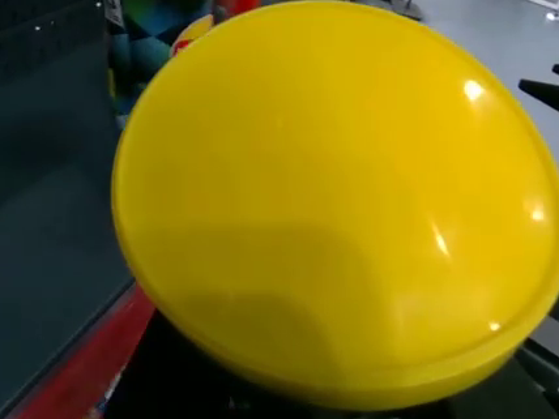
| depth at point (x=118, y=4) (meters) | 0.261 |
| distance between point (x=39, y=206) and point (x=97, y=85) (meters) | 0.194 |
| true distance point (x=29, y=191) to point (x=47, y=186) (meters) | 0.015 |
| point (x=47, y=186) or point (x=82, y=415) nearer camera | point (x=82, y=415) |
